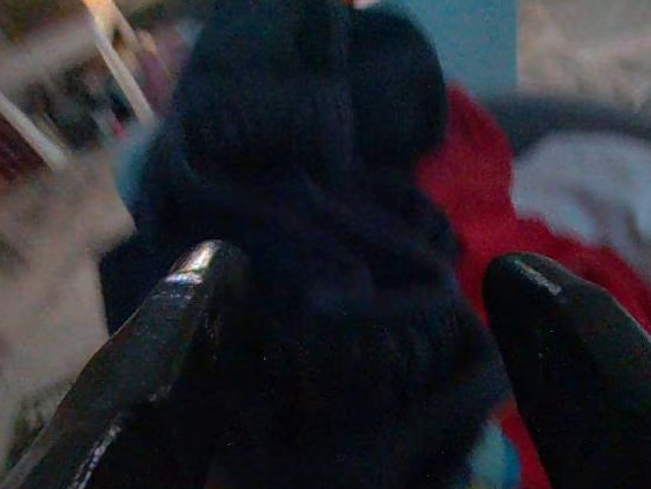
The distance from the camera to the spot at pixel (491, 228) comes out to 10.0in.
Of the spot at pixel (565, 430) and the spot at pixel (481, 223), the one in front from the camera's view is the spot at pixel (565, 430).
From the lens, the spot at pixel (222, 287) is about 3.1in away.
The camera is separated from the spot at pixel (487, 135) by 12.6in.
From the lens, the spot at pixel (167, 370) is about 2.4in away.
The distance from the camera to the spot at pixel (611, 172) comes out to 10.7in.
